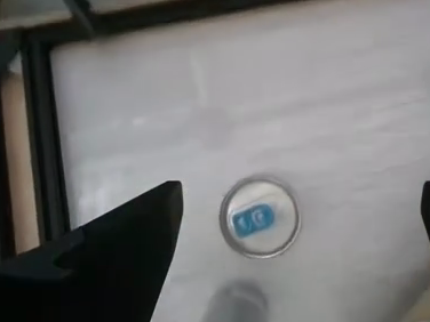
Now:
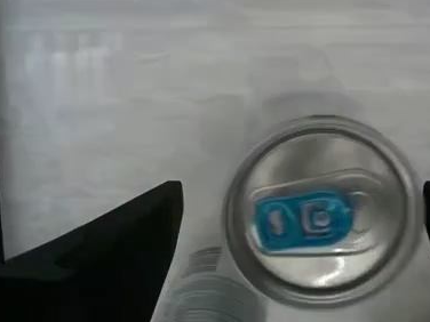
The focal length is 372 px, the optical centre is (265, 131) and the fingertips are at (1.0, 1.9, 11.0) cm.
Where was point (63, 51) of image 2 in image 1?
[104, 186]
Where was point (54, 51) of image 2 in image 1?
[98, 188]
